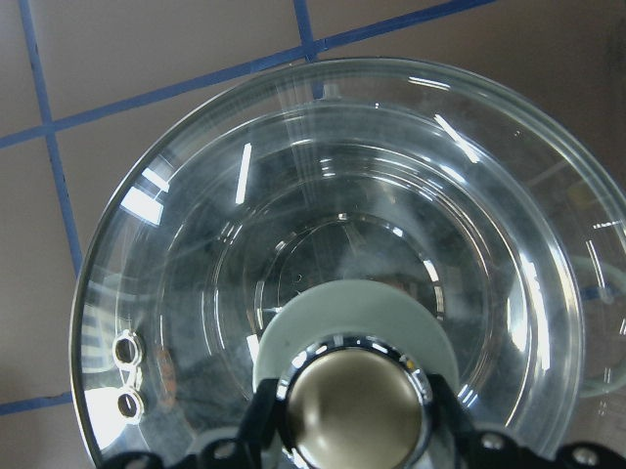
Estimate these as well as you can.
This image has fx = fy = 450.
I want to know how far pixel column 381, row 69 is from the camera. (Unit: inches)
Approximately 8 inches
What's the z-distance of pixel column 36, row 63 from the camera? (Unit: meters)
Approximately 0.40 meters
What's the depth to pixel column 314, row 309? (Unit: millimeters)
Approximately 167 millimeters
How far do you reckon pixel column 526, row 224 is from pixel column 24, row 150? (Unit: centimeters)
Approximately 42 centimeters
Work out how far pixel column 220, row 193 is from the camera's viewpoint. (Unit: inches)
Approximately 10 inches
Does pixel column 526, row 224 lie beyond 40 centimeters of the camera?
No
